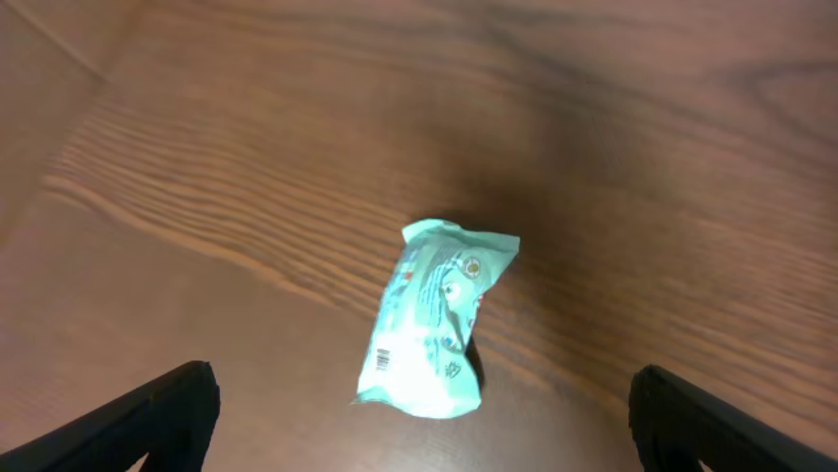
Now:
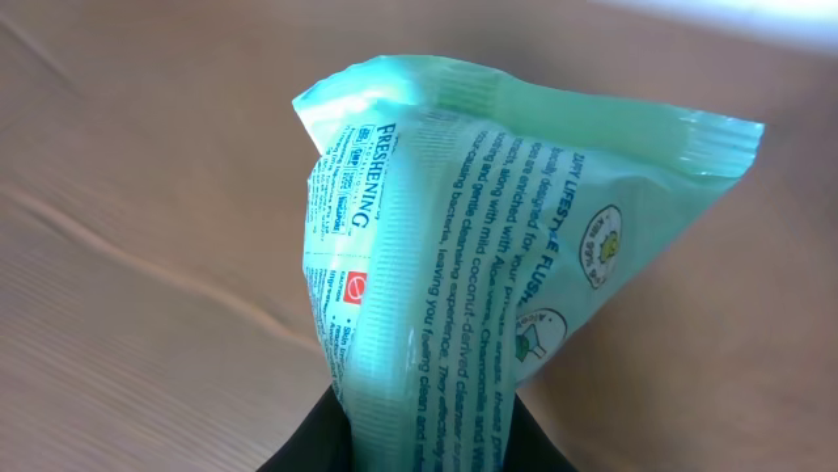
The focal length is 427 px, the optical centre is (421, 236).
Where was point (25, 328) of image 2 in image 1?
[84, 298]
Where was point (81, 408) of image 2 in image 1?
[134, 362]
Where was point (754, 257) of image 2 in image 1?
[725, 205]
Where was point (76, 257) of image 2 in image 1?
[121, 236]
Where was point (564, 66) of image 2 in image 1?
[545, 40]
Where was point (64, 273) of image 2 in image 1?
[112, 250]
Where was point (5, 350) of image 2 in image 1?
[70, 317]
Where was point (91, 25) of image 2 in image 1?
[121, 34]
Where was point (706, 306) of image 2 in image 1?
[679, 251]
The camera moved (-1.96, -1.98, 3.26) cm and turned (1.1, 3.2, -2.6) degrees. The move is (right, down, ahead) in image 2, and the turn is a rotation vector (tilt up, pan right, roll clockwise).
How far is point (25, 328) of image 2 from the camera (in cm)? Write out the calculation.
In image 1: (84, 298)
Lens distortion: small
Corrected for the turn = (84, 298) rotated by (-1.1, -3.2, 2.6) degrees = (40, 293)
Parallax in y = 293 - 328 = -35 px
Pixels from centre = 293 - 236 = 57 px
Depth = (focal length * move down - pixels from centre * move ahead) / parallax = (427 * (-1.98) - 57 * 3.26) / (-35) = (-845.46 - 185.82) / (-35) = -1031.28 / (-35) = 29.5 cm
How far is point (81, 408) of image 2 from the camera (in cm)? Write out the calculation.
In image 1: (134, 362)
Lens distortion: small
Corrected for the turn = (134, 362) rotated by (-1.1, -3.2, 2.6) degrees = (90, 362)
Parallax in y = 362 - 408 = -46 px
Pixels from centre = 362 - 236 = 126 px
Depth = (focal length * move down - pixels from centre * move ahead) / parallax = (427 * (-1.98) - 126 * 3.26) / (-46) = (-845.46 - 410.76) / (-46) = -1256.22 / (-46) = 27.3 cm
